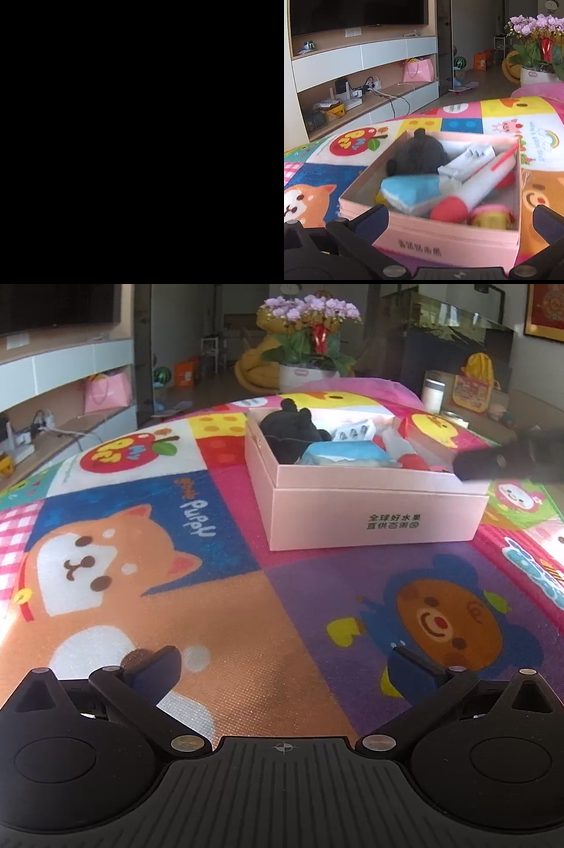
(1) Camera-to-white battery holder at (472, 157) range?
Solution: 311 millimeters
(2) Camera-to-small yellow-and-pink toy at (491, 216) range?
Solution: 204 millimeters
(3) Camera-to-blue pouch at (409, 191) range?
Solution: 233 millimeters
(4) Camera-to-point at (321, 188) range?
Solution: 368 millimeters
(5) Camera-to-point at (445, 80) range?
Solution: 2685 millimeters
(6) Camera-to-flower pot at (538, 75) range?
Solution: 1037 millimeters
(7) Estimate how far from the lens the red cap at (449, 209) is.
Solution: 210 millimeters
